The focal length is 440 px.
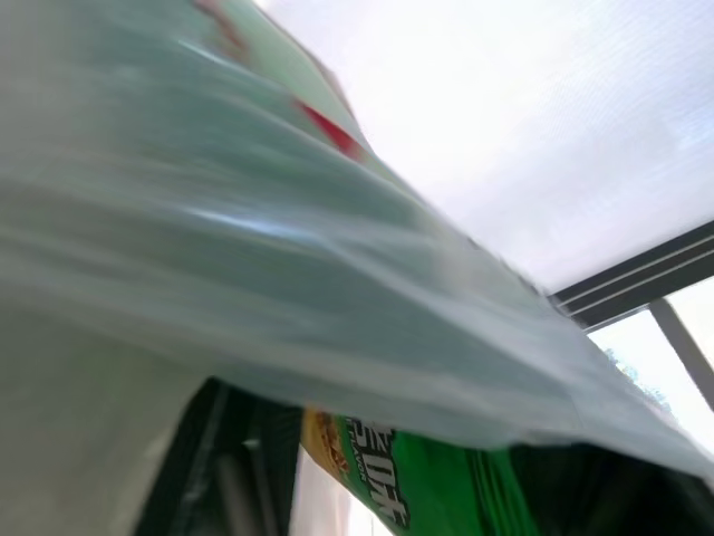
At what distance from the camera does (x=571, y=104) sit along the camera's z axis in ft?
1.646

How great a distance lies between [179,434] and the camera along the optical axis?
0.216 feet

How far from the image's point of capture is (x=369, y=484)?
4.24 inches

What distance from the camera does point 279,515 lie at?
0.071 meters

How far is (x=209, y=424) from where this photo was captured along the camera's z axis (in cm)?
6.5

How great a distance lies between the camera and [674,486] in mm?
61

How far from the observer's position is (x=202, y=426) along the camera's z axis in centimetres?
6.5

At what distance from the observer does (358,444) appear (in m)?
0.107

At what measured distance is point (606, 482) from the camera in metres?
0.067
